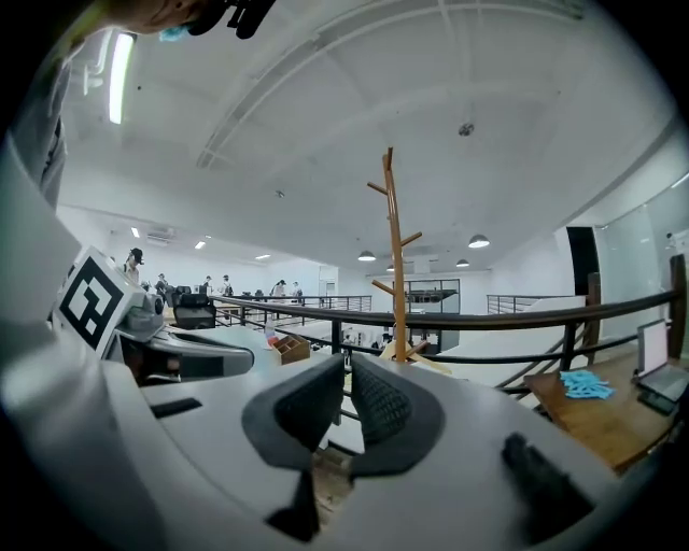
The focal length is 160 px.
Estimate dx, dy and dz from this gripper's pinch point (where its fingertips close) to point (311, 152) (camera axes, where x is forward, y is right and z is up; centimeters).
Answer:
(233.0, -60.0, 221.9)

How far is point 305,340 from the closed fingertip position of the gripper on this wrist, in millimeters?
852

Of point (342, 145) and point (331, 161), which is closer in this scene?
point (342, 145)

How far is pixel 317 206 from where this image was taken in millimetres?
3887

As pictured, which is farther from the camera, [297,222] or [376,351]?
[297,222]

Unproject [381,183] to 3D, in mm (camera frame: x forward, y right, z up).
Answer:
(3103, 739, 1922)

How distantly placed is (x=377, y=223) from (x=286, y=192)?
256.3 centimetres

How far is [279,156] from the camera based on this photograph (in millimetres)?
2460

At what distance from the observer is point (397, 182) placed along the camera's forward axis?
3.044 m

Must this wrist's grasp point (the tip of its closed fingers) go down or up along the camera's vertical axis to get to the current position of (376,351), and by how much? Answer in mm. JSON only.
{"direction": "down", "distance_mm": 408}

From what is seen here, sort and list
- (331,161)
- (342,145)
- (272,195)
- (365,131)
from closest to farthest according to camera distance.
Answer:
(365,131), (342,145), (331,161), (272,195)

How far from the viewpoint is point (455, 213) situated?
11.996 feet

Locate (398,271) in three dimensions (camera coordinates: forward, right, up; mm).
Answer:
(534, 177, 12)

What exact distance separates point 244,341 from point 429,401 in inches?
53.84

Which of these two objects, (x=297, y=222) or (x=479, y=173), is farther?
(x=297, y=222)

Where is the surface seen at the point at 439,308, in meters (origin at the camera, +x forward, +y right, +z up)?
(6.440, 4.054, -1.432)

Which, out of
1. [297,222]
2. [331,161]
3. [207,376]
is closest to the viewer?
[207,376]

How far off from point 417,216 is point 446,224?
97.5cm

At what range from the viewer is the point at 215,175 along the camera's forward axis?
2457mm

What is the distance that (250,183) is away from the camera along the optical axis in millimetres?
2829

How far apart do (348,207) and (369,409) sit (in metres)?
4.246

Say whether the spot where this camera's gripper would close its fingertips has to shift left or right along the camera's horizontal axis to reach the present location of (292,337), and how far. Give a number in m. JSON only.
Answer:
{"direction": "left", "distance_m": 0.321}

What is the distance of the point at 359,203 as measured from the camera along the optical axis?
12.377 feet

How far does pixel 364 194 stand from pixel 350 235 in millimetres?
1881

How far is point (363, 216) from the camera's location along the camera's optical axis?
4.273 meters

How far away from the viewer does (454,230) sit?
173.81 inches

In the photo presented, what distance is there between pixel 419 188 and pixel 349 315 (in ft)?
11.103
